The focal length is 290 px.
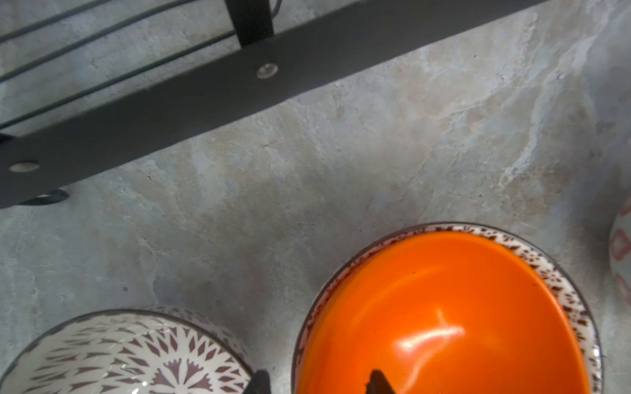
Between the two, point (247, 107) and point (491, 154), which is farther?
point (491, 154)

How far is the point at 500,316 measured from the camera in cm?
10.8

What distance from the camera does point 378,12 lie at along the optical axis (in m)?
0.102

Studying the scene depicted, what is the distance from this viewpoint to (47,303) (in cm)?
16.2

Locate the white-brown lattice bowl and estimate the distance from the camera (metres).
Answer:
(115,393), 0.142 metres

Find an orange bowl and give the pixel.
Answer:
[447,358]

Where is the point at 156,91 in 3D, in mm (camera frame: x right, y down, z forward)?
(-51, -31, 95)

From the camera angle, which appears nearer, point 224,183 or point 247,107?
point 247,107

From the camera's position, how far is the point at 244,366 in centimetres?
10.5

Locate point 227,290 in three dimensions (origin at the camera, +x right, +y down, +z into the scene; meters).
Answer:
(-0.051, 0.051, 0.163)

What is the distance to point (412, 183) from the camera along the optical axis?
0.166 m

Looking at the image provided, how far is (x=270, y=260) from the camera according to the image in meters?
0.164

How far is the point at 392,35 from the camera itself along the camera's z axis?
0.401ft

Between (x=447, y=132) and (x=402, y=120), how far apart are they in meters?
0.027

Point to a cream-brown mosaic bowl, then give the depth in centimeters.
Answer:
(557,286), 10.4 centimeters

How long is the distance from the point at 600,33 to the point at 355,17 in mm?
168

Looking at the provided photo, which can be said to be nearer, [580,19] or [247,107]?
[247,107]

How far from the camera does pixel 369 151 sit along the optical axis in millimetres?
166

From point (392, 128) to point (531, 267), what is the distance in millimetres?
95

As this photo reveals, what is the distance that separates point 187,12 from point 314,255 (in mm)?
144
